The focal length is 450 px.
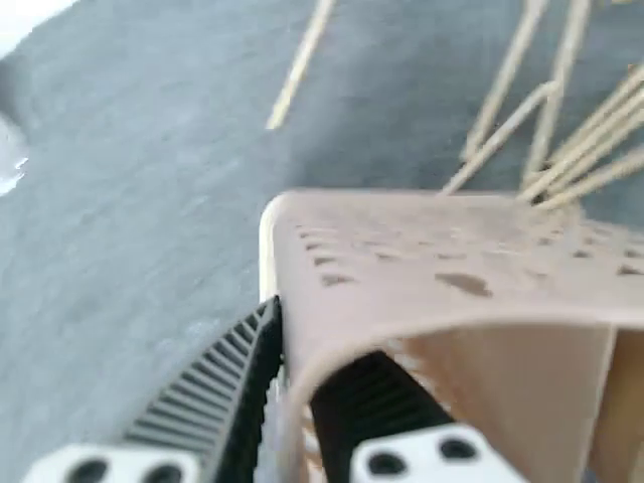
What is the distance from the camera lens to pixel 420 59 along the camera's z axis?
0.912 ft

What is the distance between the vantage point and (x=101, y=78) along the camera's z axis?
328 millimetres

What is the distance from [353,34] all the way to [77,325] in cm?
27.5

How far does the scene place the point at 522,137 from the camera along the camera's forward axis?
0.865 ft

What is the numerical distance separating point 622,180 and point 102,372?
0.350m

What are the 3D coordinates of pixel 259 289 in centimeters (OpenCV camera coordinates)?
(-4.0, 3.1, 29.5)

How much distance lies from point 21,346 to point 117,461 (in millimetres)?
330

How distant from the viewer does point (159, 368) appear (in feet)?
1.018

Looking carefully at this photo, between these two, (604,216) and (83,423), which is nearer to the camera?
(604,216)

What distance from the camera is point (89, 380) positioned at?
1.058 feet

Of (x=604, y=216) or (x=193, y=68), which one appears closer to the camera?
(x=604, y=216)

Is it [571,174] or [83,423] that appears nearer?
[571,174]

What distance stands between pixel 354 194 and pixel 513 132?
3.88 inches

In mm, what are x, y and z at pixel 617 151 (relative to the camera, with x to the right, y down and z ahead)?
(164, -50, 252)

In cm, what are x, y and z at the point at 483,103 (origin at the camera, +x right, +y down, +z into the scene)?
(9.6, -8.2, 26.9)

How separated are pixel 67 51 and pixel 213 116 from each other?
0.130 meters

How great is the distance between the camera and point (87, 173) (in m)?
0.328

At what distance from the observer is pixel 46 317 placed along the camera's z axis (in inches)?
13.07

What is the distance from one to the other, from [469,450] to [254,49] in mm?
288

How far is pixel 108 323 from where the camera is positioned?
32.1cm

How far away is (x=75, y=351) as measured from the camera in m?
0.326
